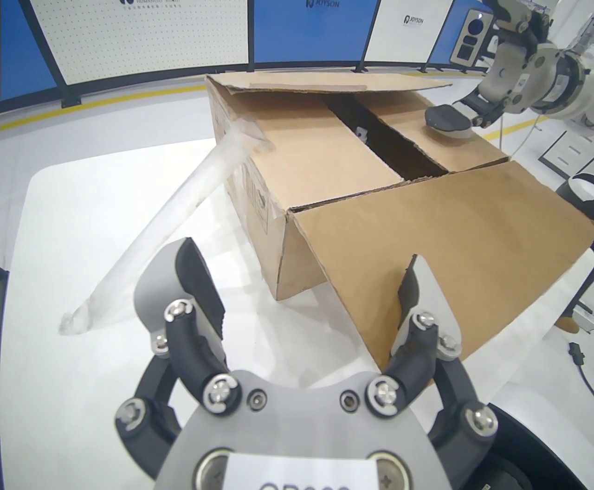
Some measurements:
Input: Who is nearer to the camera, the spot at (199, 217) or the spot at (111, 138)?
Output: The spot at (199, 217).
Input: Which one is more distant from the lens: the spot at (333, 320) or the spot at (161, 217)?
Output: The spot at (333, 320).
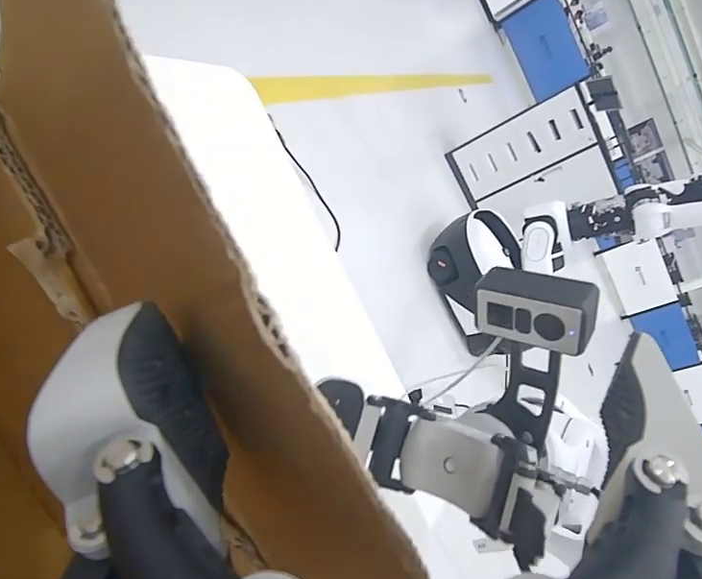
Input: Who is nearer to the camera, the spot at (305, 508) or the spot at (45, 273)?
Output: The spot at (305, 508).
Input: Which one is more distant from the lens: the spot at (458, 206) or the spot at (451, 258)?
Output: The spot at (458, 206).
